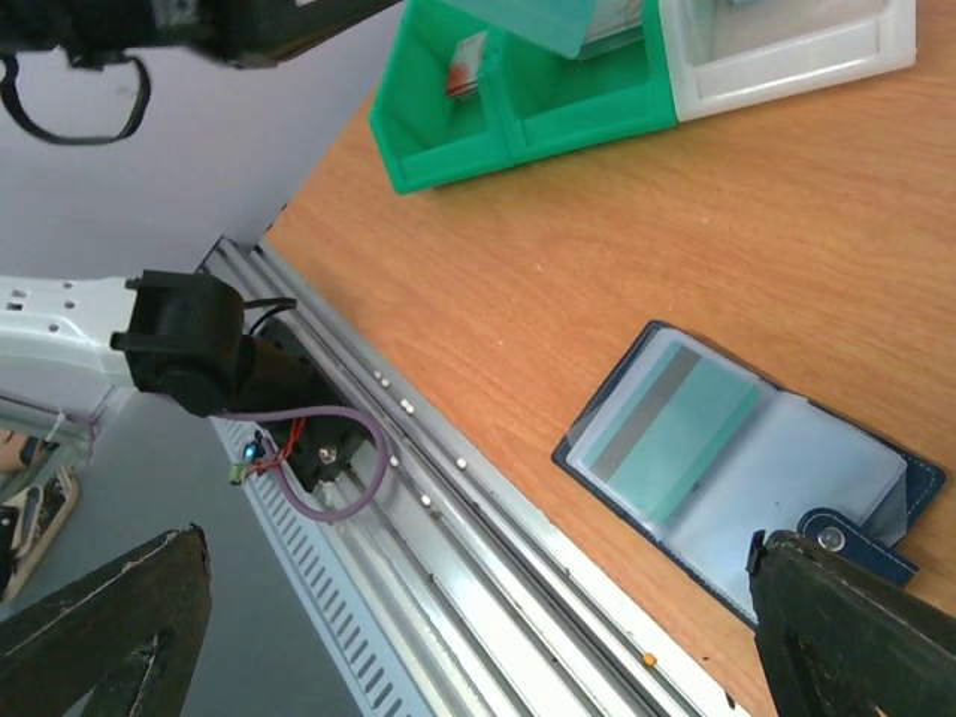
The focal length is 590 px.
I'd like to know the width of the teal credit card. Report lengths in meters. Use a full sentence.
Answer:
The teal credit card is roughly 0.053 metres across.
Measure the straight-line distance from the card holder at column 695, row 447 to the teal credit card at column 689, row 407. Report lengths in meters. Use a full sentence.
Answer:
The teal credit card at column 689, row 407 lies at a distance from the card holder at column 695, row 447 of about 0.021 metres.
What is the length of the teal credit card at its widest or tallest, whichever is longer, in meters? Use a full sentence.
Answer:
The estimated length of the teal credit card is 0.086 metres.
